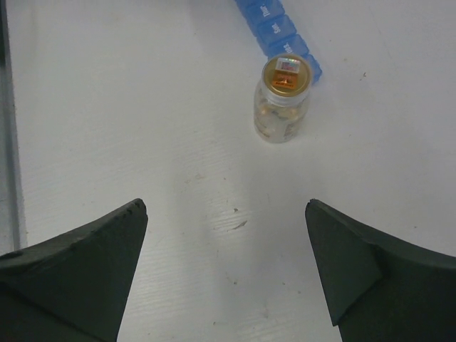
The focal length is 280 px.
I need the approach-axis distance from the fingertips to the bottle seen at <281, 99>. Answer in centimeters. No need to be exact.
10 cm
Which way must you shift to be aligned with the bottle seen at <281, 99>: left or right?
right
